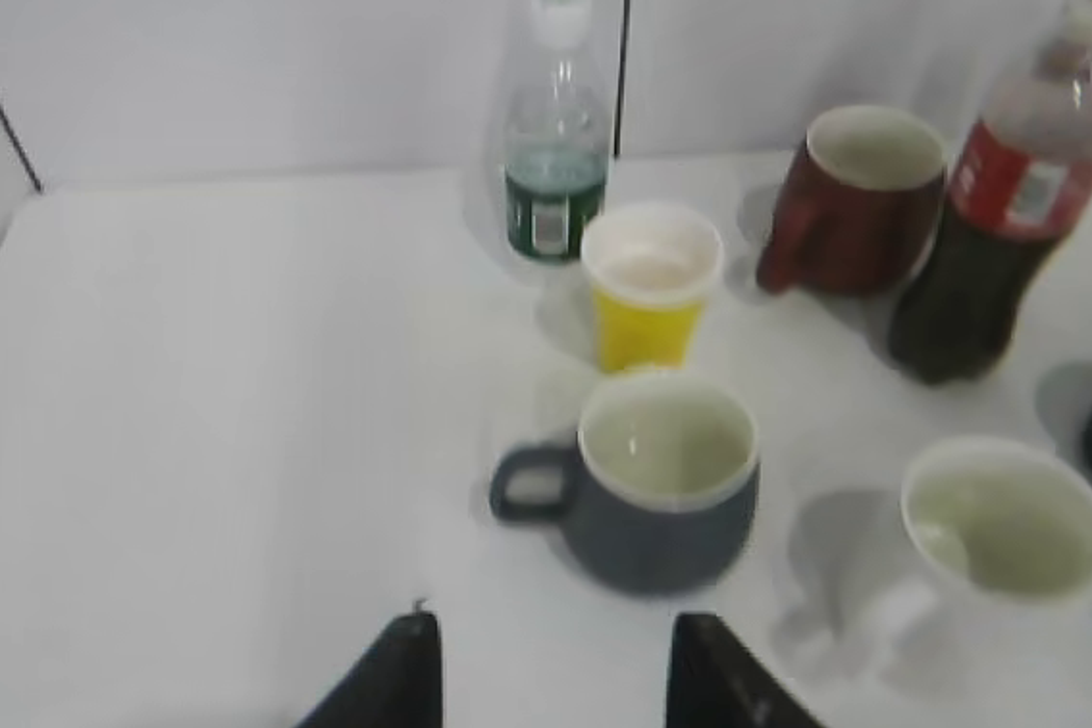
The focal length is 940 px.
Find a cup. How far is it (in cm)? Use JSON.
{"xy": [653, 509], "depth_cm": 38.3}
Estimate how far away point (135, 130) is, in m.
0.615
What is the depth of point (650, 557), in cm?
40.7
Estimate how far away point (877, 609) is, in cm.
37.1
